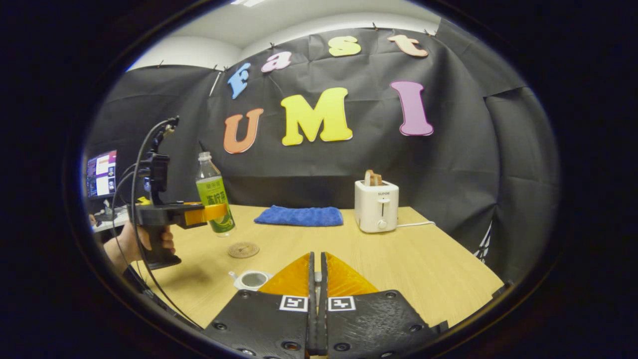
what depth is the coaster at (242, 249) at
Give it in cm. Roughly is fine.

Its depth is about 37 cm.

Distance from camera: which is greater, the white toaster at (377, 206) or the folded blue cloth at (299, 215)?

It's the folded blue cloth.

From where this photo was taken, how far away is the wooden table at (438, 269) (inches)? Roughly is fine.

Its depth is about 9 in.

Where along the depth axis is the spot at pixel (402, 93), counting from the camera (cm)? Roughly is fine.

Around 51 cm.

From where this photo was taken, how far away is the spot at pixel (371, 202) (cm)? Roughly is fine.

Looks like 46 cm.

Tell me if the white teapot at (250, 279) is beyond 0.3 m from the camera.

No

